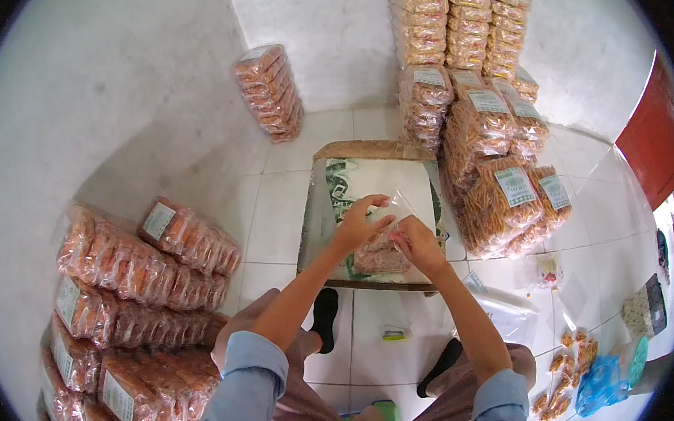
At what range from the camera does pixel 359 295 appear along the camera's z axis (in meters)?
0.732

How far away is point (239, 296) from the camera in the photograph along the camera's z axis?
771mm

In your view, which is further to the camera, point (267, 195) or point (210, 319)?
point (267, 195)

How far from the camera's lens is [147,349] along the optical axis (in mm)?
397

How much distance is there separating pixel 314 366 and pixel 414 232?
21.58 inches

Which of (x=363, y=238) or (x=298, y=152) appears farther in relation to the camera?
(x=298, y=152)

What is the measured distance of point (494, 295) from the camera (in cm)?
65.1

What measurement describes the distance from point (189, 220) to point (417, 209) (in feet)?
2.051

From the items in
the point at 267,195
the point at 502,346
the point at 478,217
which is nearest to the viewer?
the point at 502,346

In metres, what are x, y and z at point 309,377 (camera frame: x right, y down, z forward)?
(-0.079, 0.517, 0.612)

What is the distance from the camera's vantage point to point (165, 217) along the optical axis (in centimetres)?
52.1

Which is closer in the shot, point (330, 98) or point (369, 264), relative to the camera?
point (369, 264)

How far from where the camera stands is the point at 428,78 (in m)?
0.618

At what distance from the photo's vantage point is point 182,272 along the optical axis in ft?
1.715

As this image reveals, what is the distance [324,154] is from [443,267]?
0.517 m

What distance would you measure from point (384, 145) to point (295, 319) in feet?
1.798

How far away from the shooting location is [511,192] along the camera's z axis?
1.552ft

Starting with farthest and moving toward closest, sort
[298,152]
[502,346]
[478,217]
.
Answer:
[298,152] → [478,217] → [502,346]

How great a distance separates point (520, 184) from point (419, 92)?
15.08 inches

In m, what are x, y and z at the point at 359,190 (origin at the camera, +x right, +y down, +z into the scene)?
(0.064, -0.059, 0.699)

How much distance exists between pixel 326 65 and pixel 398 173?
2.176ft

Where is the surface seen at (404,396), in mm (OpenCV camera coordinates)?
(214, 558, 543)

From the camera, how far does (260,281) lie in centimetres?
80.0
